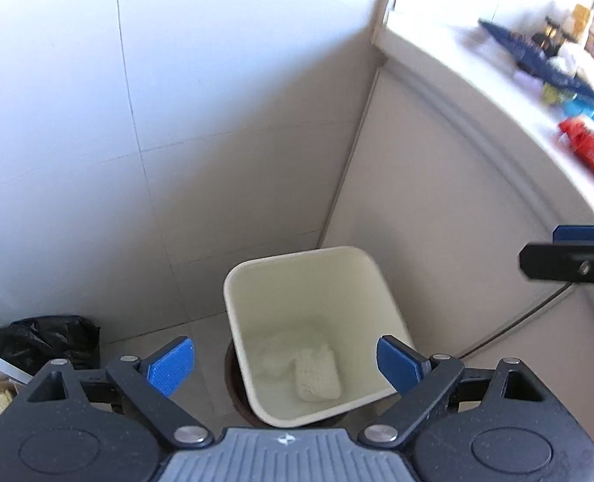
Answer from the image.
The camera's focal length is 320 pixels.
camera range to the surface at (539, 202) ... 22.7 cm
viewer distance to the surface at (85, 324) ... 57.6 cm
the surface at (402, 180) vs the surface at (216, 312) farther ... the surface at (216, 312)
